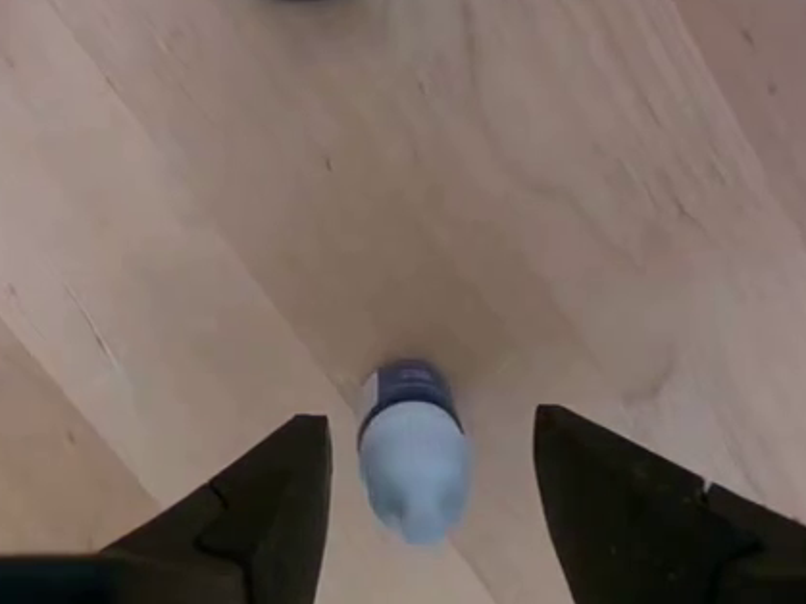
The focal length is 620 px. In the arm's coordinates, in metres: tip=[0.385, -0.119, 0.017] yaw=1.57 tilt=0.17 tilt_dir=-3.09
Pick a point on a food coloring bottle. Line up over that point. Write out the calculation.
Food coloring bottle: at (410, 445)
Going straight down, the gripper lands at: (435, 427)
Error right in the image ≈ -0.005 m
Error up in the image ≈ 0.003 m
Image right, in the arm's axes = (cos(yaw), sin(yaw)) = (cos(1.57), sin(1.57)) = (0.001, 1.000)
Image up, in the arm's axes = (-sin(yaw), cos(yaw)) = (-1.000, 0.001)
Move = error right × image right + error up × image up = -0.005 × (0.001, 1.000) + 0.003 × (-1.000, 0.001) = (-0.003, -0.005) m
Goal = tip + move = (0.385, -0.119) + (-0.003, -0.005) = (0.382, -0.124) m
Length of the move = √((-0.003)² + (-0.005)²) = 0.006 m
Lined up before the move (within 0.02 m)? 0.006 < 0.02, so yes
